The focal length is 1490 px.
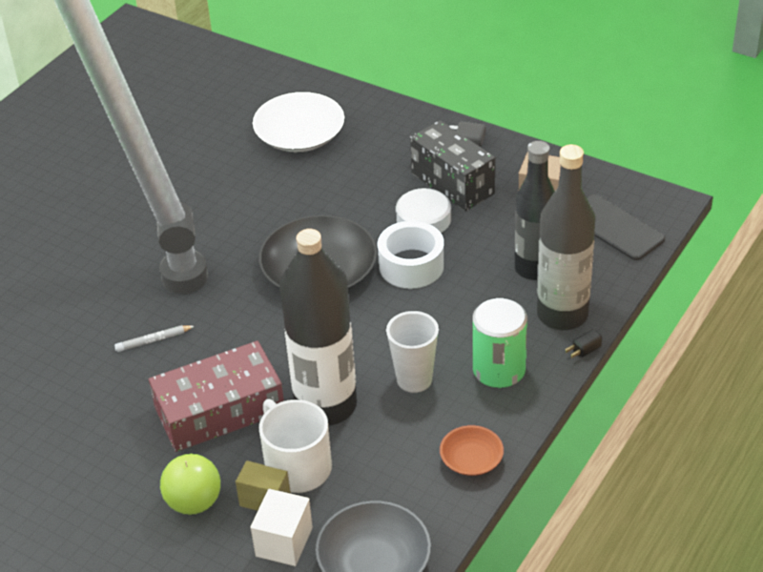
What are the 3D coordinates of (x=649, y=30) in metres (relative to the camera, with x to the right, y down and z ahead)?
(0.721, -0.685, 3.995)

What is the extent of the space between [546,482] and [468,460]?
94.1 centimetres

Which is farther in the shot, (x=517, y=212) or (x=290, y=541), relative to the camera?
(x=517, y=212)

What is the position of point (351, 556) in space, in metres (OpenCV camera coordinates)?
(-0.038, 0.343, 1.890)

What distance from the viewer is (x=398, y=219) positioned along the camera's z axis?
2.33 m

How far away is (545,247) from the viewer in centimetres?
208.0

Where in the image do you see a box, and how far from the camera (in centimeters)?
[453,165], 233.3 centimeters

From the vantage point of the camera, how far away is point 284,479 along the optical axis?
1.93m

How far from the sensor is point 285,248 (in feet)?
7.57

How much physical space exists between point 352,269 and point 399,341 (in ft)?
0.74

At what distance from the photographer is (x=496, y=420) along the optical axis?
6.721ft

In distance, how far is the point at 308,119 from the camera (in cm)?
255.4

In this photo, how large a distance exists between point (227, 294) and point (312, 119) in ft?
1.43

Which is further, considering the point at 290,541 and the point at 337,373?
the point at 337,373

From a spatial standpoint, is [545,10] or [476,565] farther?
[545,10]

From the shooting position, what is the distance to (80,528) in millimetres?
1945

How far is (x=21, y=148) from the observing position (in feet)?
8.33

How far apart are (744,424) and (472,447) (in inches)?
14.34
